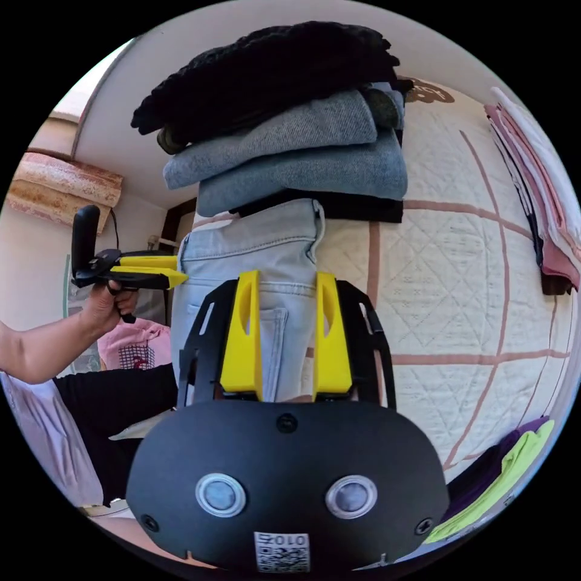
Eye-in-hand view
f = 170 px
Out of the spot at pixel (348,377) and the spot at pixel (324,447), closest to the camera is the spot at pixel (324,447).
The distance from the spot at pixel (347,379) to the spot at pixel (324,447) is 0.030 meters.
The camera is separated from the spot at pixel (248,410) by 0.048 meters.
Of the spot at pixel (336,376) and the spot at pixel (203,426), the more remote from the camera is the spot at pixel (336,376).
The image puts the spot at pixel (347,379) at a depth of 0.063 meters.
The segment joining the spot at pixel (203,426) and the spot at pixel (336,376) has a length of 0.054 meters.
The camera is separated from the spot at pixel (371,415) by 0.046 meters.
